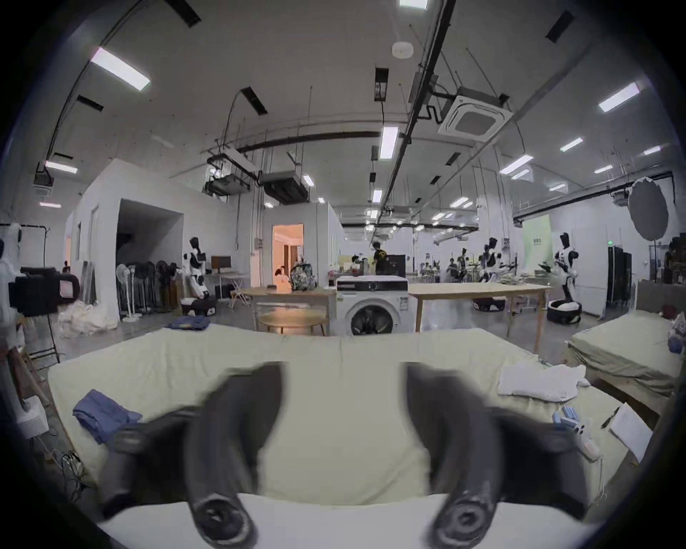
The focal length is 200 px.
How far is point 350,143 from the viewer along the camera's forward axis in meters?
6.353

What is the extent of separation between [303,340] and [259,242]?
6.304m

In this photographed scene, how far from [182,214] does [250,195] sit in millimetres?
2501

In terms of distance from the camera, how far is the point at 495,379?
514mm

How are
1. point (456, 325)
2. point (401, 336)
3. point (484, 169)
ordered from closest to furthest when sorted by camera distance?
point (401, 336) < point (456, 325) < point (484, 169)

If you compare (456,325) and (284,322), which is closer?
(284,322)

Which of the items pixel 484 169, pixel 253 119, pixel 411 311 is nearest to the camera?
pixel 411 311

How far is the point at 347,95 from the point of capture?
3897mm

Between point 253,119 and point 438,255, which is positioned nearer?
point 253,119

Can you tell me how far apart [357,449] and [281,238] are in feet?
24.771

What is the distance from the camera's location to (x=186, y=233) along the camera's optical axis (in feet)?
13.883

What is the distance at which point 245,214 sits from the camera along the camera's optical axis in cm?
605.6

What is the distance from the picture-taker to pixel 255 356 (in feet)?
2.631

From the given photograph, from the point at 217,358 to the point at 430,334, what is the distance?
1.099 m

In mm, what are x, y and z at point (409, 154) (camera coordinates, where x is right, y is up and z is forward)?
(2618, 4677, 6783)

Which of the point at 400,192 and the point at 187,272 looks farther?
the point at 400,192

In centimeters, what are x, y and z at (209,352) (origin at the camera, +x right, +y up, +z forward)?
(-61.4, -35.7, 76.1)

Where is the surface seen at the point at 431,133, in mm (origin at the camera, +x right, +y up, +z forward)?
(2931, 4686, 5295)

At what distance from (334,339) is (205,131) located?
737.6cm

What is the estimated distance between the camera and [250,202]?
604.1cm

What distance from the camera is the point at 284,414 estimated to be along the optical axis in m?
0.453

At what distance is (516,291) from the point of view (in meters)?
1.473

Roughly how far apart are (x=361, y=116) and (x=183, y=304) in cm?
648.0
